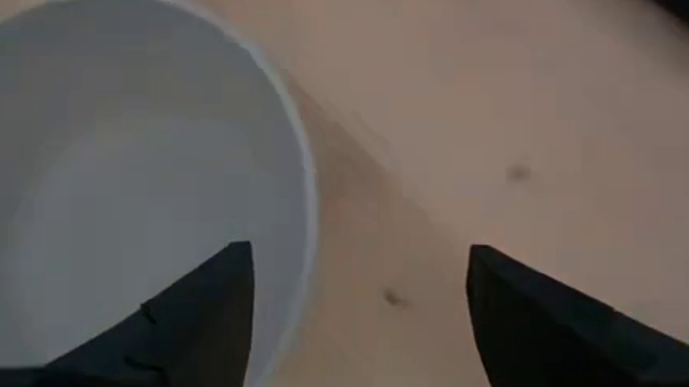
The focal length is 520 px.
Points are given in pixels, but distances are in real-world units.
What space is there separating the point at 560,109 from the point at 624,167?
33mm

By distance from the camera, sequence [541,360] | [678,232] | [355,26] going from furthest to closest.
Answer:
[355,26]
[678,232]
[541,360]

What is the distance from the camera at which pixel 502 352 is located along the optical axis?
0.09 meters

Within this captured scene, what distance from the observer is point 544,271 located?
205mm

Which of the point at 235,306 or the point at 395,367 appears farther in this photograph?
the point at 395,367

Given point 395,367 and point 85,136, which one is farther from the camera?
point 85,136

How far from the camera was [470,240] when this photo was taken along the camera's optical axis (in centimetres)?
21.0

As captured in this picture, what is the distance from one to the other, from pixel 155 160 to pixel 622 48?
20.5 cm

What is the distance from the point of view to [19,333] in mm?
220

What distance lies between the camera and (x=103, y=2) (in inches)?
7.20

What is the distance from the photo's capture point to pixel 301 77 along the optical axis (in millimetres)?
231

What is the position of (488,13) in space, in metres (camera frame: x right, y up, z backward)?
(0.062, 0.078, -0.228)

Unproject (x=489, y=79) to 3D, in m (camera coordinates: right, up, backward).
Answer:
(0.061, 0.048, -0.222)

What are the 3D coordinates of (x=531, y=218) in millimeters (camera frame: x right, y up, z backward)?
(72, -10, -209)

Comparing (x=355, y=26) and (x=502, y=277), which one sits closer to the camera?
(x=502, y=277)

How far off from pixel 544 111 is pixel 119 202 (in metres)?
0.19

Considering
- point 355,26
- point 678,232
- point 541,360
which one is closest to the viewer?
point 541,360

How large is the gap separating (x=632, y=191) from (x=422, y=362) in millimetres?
104

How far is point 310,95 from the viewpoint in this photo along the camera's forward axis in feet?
0.75

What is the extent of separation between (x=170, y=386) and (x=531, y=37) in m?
0.21

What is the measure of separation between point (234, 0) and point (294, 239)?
0.12 metres

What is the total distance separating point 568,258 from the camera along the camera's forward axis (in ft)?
0.67

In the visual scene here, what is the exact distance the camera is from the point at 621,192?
0.681ft
